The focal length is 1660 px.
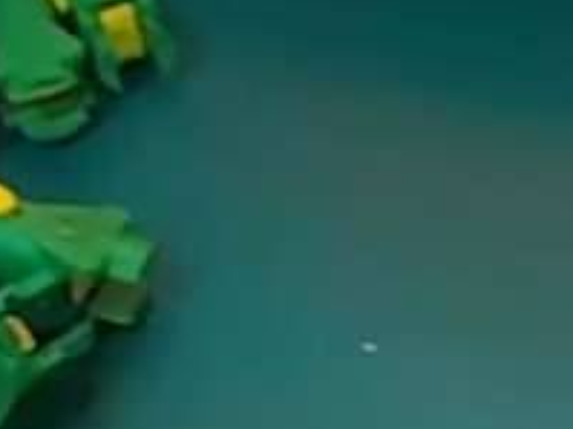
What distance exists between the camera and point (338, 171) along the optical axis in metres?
0.462

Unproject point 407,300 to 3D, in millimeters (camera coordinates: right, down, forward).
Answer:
(35, 25, 482)

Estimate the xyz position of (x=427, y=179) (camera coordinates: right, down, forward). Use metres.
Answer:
(0.039, -0.010, 0.463)

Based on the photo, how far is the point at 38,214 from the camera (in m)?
0.348

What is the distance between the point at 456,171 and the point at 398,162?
0.054 feet

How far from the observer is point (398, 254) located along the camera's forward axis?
47.5 centimetres

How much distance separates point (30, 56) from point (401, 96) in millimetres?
110

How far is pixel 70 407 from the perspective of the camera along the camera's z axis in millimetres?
340

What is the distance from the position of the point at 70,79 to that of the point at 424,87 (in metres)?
0.107

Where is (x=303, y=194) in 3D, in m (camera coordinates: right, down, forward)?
(0.005, -0.006, 0.465)

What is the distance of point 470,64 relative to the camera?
0.443 m

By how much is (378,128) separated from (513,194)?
43 millimetres

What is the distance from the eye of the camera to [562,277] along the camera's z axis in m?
0.473

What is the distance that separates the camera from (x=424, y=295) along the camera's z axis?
0.481 metres

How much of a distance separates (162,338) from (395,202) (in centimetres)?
12.6

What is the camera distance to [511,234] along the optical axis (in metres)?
0.470

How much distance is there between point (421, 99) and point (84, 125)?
0.103 metres

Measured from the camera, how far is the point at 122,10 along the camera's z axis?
40.0 centimetres
